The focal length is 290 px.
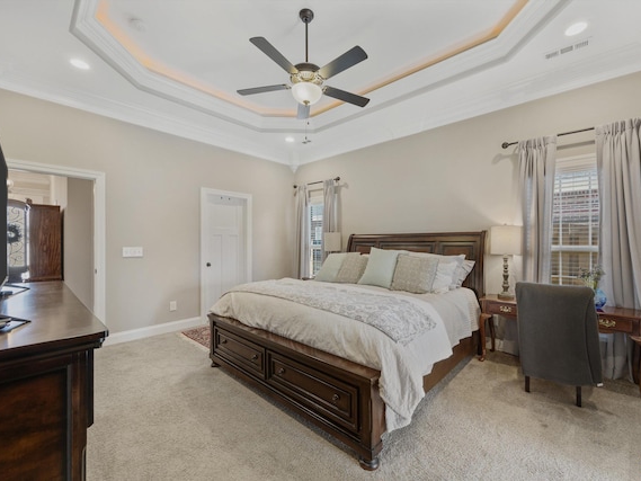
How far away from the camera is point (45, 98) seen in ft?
11.2

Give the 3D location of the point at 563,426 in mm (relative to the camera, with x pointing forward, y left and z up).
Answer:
(2038, -1729, -1318)

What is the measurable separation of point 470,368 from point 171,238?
416cm

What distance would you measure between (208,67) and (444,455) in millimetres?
4045

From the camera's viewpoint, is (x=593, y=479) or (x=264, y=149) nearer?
(x=593, y=479)

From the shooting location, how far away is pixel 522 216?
3.21 m

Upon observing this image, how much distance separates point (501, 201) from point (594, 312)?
1637 millimetres

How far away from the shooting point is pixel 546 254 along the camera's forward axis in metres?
3.01

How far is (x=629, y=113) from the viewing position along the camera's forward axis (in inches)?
106

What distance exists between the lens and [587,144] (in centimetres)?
290

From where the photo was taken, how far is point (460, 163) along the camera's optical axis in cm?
377

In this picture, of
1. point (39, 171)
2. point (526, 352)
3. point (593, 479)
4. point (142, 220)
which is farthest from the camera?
point (142, 220)

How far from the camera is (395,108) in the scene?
3.89 metres

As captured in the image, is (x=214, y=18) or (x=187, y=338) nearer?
(x=214, y=18)

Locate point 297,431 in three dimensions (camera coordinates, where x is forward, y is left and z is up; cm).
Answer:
(206, 15, -133)

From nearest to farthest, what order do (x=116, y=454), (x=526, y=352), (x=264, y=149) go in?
1. (x=116, y=454)
2. (x=526, y=352)
3. (x=264, y=149)

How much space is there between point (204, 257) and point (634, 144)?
5.22 m

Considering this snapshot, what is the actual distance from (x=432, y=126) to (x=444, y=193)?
3.12 feet

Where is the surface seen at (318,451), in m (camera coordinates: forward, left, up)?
(1.87, 0.01, -1.34)

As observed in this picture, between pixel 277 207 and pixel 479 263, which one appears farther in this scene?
pixel 277 207

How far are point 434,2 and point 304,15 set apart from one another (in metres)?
1.04

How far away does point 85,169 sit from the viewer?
361 centimetres

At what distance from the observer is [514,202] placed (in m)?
3.32
